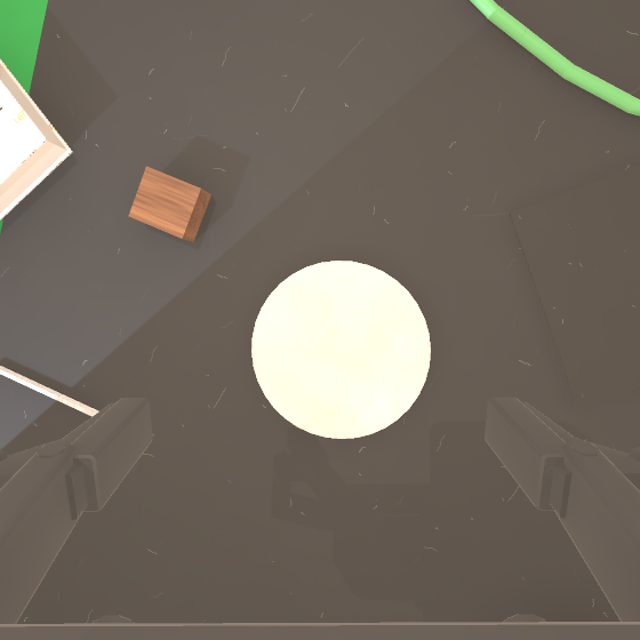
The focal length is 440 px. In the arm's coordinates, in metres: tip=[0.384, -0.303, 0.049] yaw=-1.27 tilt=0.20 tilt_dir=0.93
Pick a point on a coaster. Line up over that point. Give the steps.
Coaster: at (341, 350)
Where the gripper would land: (343, 359)
Error right in the picture ~ -0.001 m
Error up in the picture ~ 0.003 m
Picture right, in the arm's axes = (cos(yaw), sin(yaw)) = (cos(-1.27), sin(-1.27)) = (0.296, -0.955)
Picture up, in the arm's axes = (-sin(yaw), cos(yaw)) = (0.955, 0.296)
Move = error right * picture right + error up * picture up = -0.001 * (0.296, -0.955) + 0.003 * (0.955, 0.296) = (0.003, 0.002) m
Goal = tip + move = (0.384, -0.303) + (0.003, 0.002) = (0.387, -0.301) m
Distance to move = sqrt(0.003**2 + 0.002**2) = 0.004 m
Lined up already (within 0.02 m)? 0.004 < 0.02, so yes
